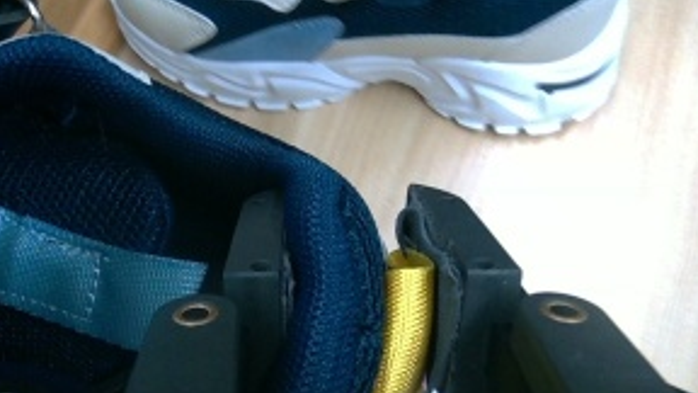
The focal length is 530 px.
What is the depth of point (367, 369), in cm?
8.6
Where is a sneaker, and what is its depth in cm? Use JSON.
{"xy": [275, 30], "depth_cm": 20.2}
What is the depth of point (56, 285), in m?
0.113
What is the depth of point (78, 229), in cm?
11.4
